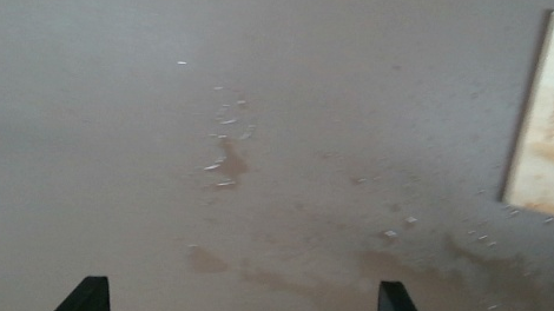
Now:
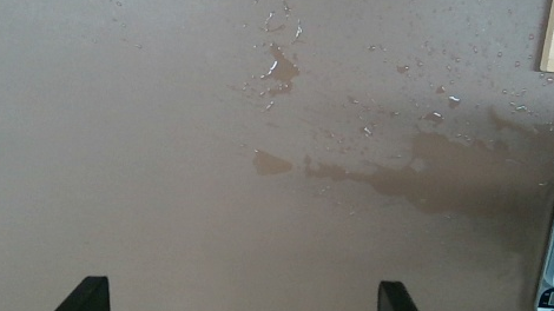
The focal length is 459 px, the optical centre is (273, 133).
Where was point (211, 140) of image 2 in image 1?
[145, 227]
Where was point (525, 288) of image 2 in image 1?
out of view
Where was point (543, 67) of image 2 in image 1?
[507, 199]
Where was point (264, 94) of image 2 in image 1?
[208, 187]
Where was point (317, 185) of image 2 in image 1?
[252, 292]
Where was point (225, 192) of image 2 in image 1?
[153, 285]
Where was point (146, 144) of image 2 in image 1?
[77, 221]
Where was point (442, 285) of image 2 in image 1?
out of view
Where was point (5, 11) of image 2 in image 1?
out of view
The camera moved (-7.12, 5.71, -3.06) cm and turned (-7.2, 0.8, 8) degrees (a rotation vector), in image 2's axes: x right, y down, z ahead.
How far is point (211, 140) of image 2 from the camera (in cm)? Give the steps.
Same point in image 1: (145, 227)
Lens distortion: small
With the camera's turn undone = (145, 227) rotated by (7.2, -0.8, -8) degrees = (151, 185)
Parallax in x = 151 − 211 = -60 px
Pixels from centre = 151 − 273 = -122 px
Depth = (focal length × move right − pixels from centre × move ahead) ÷ parallax = (459 × (-7.12) − (-122) × (-3.06)) ÷ (-60) = (-3268.08 − 373.32) ÷ (-60) = -3641.4 ÷ (-60) = 60.7 cm
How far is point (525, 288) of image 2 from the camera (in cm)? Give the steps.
Same point in image 1: out of view, so can't triangulate
Depth by eye ≈ 66.4 cm
